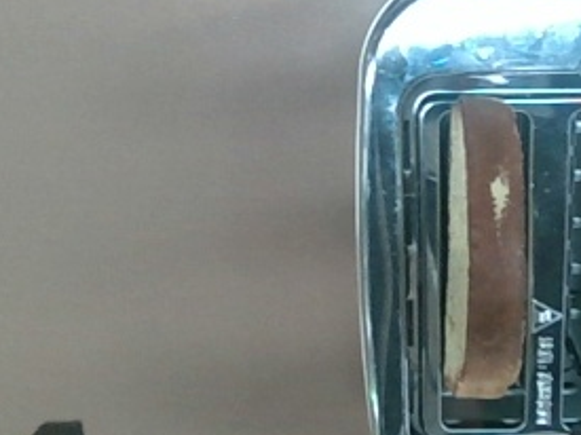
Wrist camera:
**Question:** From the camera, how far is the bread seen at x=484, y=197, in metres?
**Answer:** The camera is separated from the bread seen at x=484, y=197 by 0.265 metres.

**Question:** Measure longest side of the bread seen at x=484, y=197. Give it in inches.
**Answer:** The maximum extent of the bread seen at x=484, y=197 is roughly 4.2 inches.

